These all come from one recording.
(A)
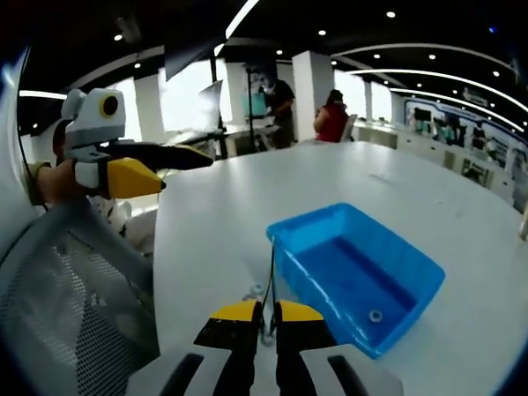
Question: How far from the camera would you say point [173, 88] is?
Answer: 329.7 centimeters.

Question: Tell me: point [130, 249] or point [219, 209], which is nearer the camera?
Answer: Point [130, 249].

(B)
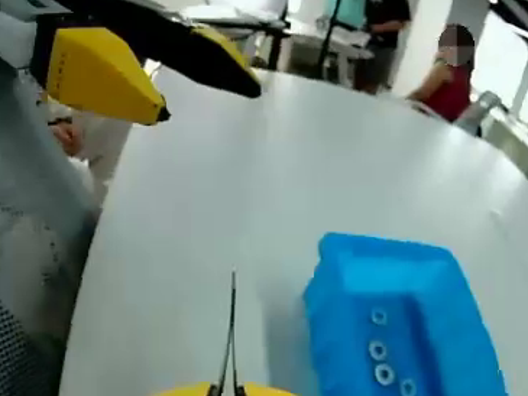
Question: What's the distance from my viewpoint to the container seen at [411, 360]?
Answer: 18.0 centimeters.

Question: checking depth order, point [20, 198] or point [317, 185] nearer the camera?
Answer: Point [20, 198].

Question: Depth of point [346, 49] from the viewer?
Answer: 198.8 centimeters.

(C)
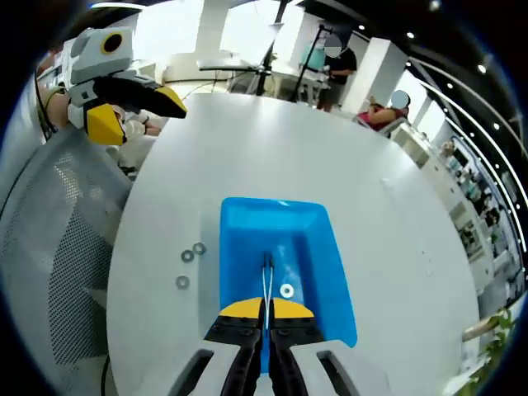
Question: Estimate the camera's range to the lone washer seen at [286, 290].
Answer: 18.7 centimeters.

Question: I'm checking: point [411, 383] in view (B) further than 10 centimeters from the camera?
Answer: Yes.

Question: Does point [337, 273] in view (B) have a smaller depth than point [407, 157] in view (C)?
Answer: Yes.

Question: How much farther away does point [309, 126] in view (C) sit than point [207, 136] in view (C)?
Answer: 14.7 centimeters.

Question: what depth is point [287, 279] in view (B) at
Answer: 21.7 centimeters.

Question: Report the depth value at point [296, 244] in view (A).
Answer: 22.1 centimeters.

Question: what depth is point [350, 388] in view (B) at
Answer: 12.2 centimeters.

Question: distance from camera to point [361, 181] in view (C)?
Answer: 36.7 centimeters.

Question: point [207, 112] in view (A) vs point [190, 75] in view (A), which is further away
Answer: Point [190, 75] in view (A).

